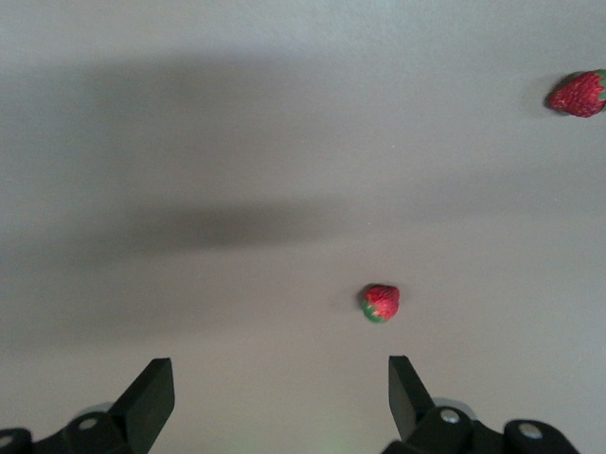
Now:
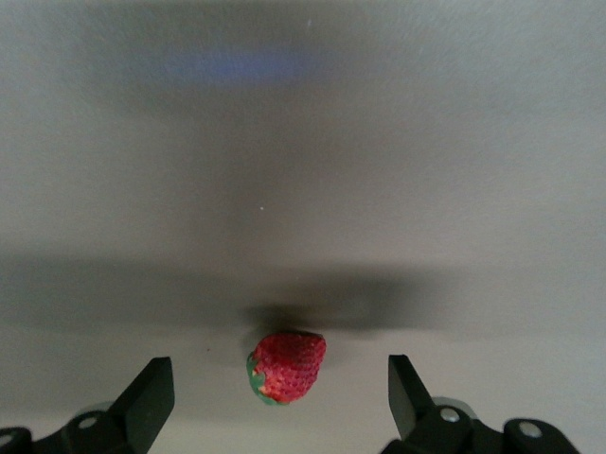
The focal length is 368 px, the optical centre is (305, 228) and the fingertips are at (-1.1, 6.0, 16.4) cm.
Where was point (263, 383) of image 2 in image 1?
[375, 309]
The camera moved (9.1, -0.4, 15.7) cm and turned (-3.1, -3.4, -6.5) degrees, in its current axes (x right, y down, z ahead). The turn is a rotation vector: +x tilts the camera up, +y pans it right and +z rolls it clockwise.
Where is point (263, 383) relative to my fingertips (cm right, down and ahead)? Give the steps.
Same point in image 1: (375, 309)
Lens distortion: small
With the camera's turn undone = (375, 309) rotated by (3.1, 3.4, 6.5) degrees = (388, 298)
Parallax in x = 388 - 263 = 125 px
Pixels from centre = 388 - 305 = 83 px
Depth = (focal length · move right - pixels from centre · move ahead) / parallax = (368 · 9.1 - 83 · 15.7) / 125 = (3348.8 - 1303.1) / 125 = 2045.7 / 125 = 16.4 cm
Right of the camera = (x - centre x) · depth / focal length = (263 - 305) · 16.4 / 368 = -1.9 cm
Down from the camera = (y - centre y) · depth / focal length = (383 - 228) · 16.4 / 368 = 6.9 cm
Offset = (right, down, depth) - fingertips = (-1.9, 6.9, 16.4) - (-1.1, 6.0, 16.4) = (-0.8, 0.9, 0.0) cm
Is that point where the fingertips would close? yes
